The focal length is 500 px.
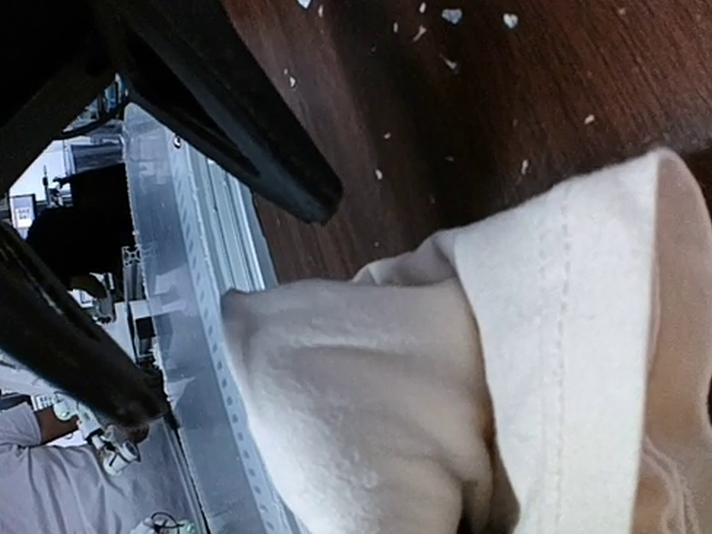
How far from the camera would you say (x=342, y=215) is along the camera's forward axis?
0.439 ft

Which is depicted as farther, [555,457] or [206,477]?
[206,477]

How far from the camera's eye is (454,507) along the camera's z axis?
0.243 ft

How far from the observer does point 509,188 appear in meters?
0.08

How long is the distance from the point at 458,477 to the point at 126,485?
1.02 m

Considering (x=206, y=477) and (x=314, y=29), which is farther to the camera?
(x=206, y=477)

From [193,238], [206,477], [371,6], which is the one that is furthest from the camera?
[206,477]

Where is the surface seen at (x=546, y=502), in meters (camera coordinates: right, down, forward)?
(0.026, 0.032, 0.059)

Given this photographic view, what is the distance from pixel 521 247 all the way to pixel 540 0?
39 millimetres

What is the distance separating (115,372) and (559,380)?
7.0cm

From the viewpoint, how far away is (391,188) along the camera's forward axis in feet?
0.36

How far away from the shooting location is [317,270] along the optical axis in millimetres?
155

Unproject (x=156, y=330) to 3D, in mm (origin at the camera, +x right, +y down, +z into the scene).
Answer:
(-268, 84, 626)

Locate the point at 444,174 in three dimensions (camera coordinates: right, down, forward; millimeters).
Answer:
(17, -18, 93)

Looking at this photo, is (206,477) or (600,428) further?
(206,477)

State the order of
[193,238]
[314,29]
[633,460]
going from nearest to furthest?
1. [633,460]
2. [314,29]
3. [193,238]

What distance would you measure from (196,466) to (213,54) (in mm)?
556

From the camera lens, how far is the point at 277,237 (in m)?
0.18

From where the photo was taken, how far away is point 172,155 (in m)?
0.32

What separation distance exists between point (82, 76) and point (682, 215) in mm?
135

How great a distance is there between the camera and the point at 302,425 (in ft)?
0.26

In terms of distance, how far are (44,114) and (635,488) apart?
0.15 m

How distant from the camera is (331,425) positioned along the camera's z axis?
0.08m
